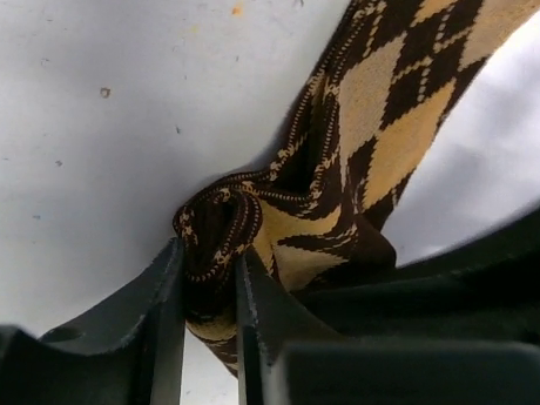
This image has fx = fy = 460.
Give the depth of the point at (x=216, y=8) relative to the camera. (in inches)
4.9 in
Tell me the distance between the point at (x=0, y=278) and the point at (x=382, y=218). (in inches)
5.9 in
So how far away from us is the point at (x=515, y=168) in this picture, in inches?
10.6 in
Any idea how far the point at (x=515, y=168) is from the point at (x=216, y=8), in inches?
8.4 in
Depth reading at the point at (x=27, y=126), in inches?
4.4 in
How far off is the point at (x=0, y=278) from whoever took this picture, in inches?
5.0 in
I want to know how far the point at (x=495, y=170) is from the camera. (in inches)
10.1 in
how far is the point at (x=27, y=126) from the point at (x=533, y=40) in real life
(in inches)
8.5 in
